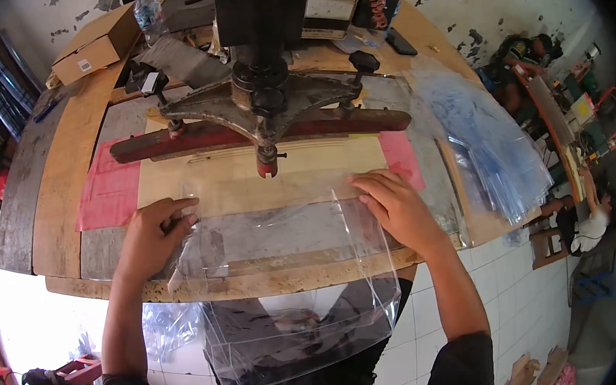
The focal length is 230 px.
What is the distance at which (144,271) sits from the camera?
241 mm

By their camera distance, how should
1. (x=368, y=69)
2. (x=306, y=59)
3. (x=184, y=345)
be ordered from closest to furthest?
(x=368, y=69), (x=306, y=59), (x=184, y=345)

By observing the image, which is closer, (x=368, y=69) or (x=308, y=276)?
(x=368, y=69)

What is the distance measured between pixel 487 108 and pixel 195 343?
158.1 cm

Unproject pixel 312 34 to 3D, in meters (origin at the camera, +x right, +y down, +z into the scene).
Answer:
(0.015, -0.350, 0.432)

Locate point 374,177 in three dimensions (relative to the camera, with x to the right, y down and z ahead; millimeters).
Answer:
(100, -23, 344)

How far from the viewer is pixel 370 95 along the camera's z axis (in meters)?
0.475

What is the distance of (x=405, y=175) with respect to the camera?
406 millimetres

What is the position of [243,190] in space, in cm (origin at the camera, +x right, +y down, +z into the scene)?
(-9.9, -0.3, 35.2)

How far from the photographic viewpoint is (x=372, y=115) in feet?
1.118

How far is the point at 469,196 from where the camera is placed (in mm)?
421

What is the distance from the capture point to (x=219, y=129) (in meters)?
0.304

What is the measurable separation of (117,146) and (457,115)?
72.2 centimetres

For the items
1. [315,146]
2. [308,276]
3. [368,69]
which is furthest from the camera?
[315,146]

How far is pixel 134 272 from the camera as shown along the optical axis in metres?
0.228

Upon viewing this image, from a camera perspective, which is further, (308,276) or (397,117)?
(397,117)

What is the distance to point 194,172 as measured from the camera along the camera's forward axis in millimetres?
350

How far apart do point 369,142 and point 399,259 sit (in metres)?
0.220

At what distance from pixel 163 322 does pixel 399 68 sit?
1.449 meters

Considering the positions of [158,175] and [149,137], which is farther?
[158,175]

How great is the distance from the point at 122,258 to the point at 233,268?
0.529 feet

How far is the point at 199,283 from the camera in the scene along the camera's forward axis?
0.292 m

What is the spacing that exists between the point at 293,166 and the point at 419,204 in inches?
8.20
